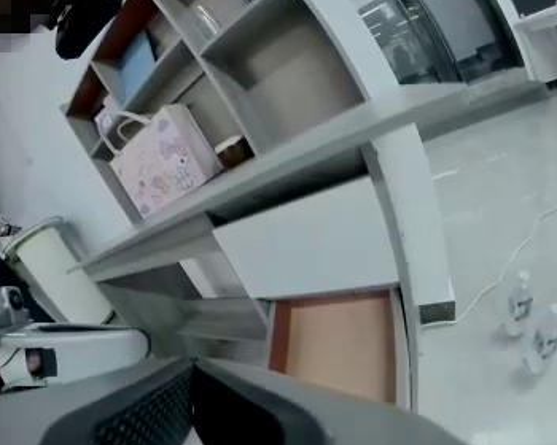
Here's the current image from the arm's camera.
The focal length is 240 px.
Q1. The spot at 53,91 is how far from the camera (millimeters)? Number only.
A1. 789

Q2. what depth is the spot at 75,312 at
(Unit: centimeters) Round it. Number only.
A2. 104

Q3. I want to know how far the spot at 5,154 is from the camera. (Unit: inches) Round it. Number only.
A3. 49

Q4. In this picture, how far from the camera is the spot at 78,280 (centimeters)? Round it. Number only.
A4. 108

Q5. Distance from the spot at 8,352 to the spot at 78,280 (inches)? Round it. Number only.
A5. 56

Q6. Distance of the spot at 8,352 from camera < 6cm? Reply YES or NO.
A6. NO.

